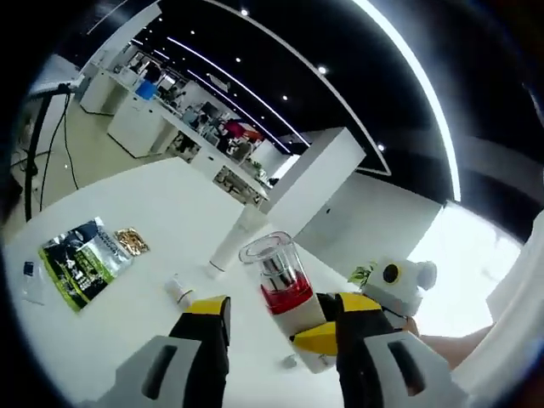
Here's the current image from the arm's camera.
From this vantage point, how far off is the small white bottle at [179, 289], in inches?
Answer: about 9.5 inches
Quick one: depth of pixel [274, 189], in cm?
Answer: about 320.0 centimetres
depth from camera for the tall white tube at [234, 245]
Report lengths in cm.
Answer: about 35.8 centimetres
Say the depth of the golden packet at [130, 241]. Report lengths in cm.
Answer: about 24.5 centimetres
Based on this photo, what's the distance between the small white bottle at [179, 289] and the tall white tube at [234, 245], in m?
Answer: about 0.148 metres
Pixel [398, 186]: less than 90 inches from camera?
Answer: no
